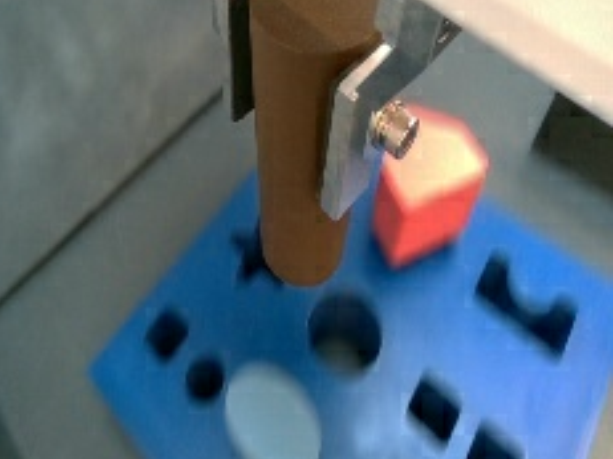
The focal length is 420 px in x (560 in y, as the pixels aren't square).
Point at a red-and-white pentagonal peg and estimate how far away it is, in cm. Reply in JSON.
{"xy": [431, 189], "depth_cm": 22.2}
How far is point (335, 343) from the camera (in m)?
0.28
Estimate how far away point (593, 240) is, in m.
0.32
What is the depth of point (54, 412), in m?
0.28
